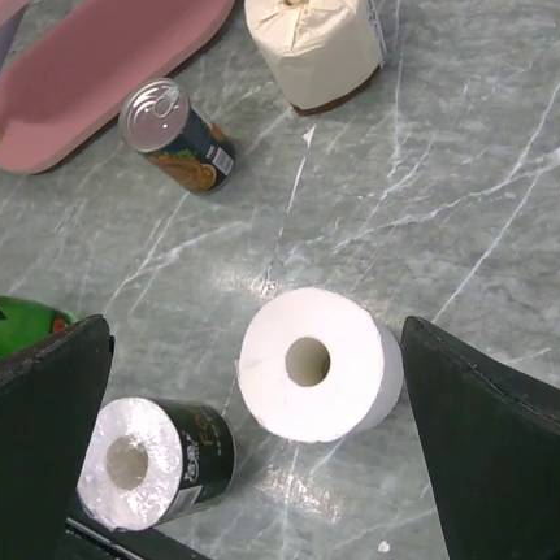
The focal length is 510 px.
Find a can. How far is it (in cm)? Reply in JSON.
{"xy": [163, 126], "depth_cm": 46.2}
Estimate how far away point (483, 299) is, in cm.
43.3
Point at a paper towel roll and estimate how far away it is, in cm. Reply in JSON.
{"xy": [321, 369], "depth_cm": 38.4}
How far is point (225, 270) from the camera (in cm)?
52.6
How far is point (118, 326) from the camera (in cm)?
55.5
